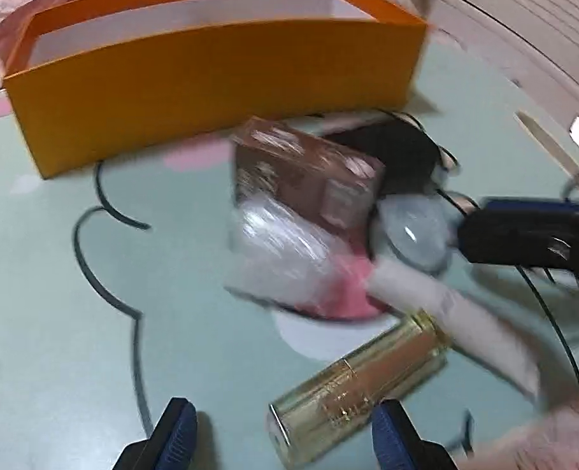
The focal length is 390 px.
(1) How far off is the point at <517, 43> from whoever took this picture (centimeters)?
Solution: 69 cm
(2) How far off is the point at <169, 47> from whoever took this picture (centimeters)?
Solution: 17 cm
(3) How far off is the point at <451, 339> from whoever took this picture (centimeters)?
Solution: 14 cm
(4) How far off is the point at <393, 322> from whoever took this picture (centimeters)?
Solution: 15 cm
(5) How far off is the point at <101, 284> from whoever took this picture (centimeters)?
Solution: 15 cm
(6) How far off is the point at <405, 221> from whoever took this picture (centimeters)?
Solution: 16 cm
